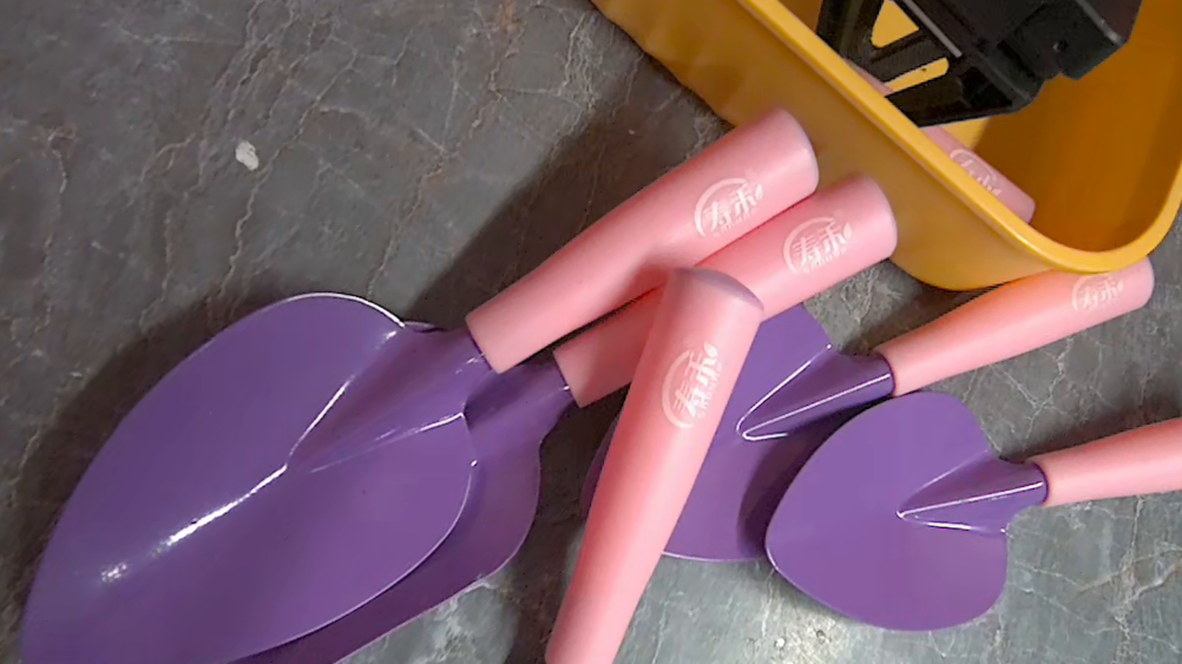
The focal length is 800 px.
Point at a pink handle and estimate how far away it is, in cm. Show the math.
Pixel: (752, 171)
Endpoints: (476, 341), (807, 141)
Size in the image = sqrt((807 - 476)^2 + (341 - 141)^2) = 387 px
Actual size ≈ 10.1 cm
Distance = focal length * actual size / size in the image = 800 * 10.1 / 387 = 20.9 cm
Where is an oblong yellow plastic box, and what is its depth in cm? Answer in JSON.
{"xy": [1098, 146], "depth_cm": 28.9}
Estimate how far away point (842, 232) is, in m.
0.221
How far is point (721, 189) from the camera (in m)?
0.211
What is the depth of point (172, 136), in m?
0.211
